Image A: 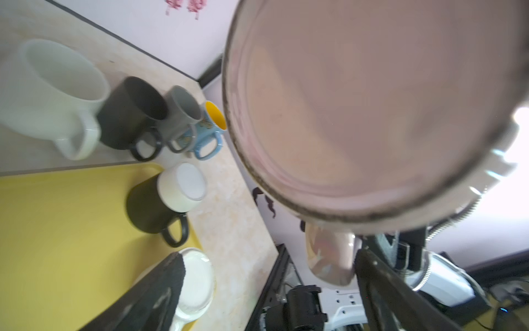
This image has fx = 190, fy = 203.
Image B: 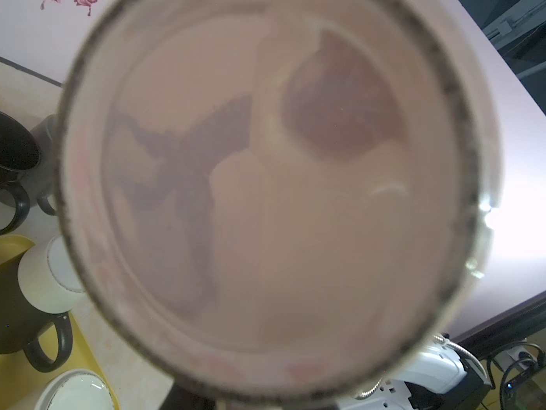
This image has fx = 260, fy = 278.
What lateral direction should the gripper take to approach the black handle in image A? left
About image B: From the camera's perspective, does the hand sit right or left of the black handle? right
